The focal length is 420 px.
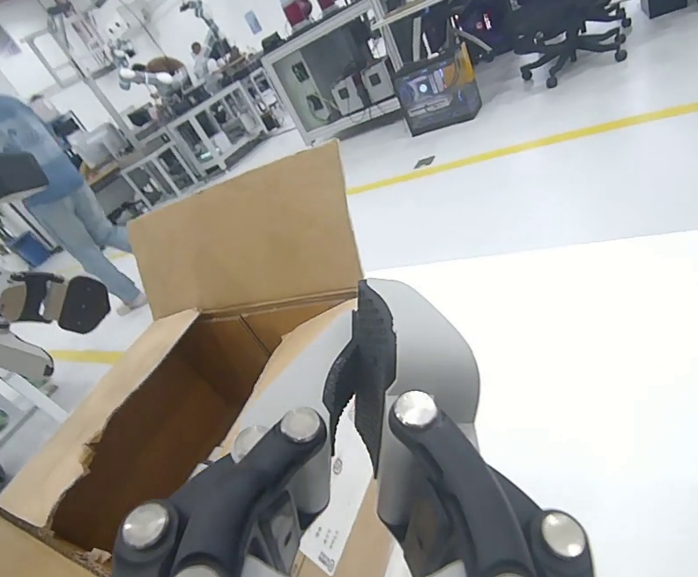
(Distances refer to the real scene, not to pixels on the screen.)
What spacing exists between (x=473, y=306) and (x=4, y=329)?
449mm

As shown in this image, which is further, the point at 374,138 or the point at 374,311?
the point at 374,138

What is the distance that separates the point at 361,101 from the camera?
360.2 centimetres

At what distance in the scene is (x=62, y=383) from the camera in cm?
249.9

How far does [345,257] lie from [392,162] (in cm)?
267.9

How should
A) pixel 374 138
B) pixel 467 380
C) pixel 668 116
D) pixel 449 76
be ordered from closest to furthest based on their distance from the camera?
1. pixel 467 380
2. pixel 668 116
3. pixel 449 76
4. pixel 374 138

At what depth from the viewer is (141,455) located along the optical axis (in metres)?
0.433

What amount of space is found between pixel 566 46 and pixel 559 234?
1920 mm

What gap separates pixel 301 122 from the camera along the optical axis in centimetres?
399.0

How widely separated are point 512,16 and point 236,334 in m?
3.246

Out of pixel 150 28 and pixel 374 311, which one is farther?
pixel 150 28

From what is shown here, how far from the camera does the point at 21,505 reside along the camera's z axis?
0.323 metres

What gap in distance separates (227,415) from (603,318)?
44.6 centimetres

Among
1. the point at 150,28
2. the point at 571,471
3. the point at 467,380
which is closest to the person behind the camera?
the point at 467,380

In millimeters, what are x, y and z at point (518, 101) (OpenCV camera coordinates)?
(1086, -1217, 2729)

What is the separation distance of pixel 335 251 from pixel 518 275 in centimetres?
27.7

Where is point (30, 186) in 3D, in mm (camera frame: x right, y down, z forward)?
(-254, -80, 336)

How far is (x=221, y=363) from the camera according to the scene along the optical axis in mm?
471

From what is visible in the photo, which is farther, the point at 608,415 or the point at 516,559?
the point at 608,415

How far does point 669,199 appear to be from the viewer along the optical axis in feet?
4.510

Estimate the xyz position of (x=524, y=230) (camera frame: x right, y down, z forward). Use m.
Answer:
(0.668, -0.222, 1.615)

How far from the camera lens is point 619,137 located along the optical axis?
1.828 meters

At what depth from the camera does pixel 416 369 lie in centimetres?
9.9
